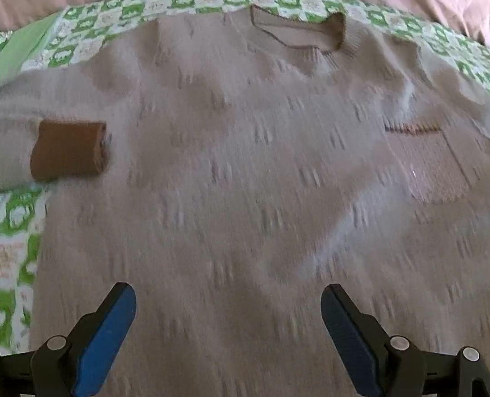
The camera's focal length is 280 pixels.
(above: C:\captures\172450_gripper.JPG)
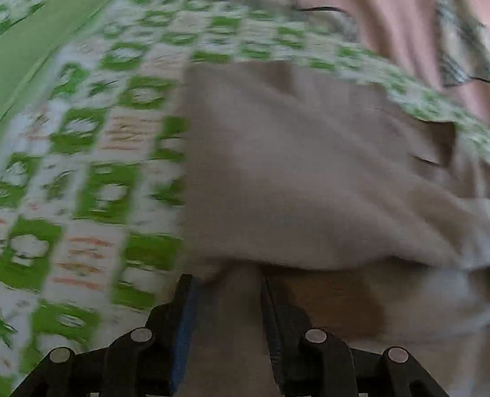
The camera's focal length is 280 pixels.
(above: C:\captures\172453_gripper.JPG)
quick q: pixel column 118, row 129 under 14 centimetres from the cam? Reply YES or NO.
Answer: NO
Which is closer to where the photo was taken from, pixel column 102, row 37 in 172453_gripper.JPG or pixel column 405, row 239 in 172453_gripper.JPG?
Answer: Pixel column 405, row 239 in 172453_gripper.JPG
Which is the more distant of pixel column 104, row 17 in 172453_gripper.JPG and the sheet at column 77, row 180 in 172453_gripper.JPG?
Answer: Pixel column 104, row 17 in 172453_gripper.JPG
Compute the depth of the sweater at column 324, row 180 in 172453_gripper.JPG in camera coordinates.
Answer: 15.9 centimetres
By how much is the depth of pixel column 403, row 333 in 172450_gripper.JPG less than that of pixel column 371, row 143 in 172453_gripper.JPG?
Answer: 9.4 centimetres
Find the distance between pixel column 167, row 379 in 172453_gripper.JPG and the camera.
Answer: 6.0 centimetres
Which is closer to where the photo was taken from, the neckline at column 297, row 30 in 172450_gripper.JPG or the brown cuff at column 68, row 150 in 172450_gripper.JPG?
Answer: The brown cuff
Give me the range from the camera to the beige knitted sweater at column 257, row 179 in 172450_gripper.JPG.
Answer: 19.6 centimetres
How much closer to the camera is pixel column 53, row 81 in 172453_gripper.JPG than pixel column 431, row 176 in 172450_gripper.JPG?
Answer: 3.0 centimetres
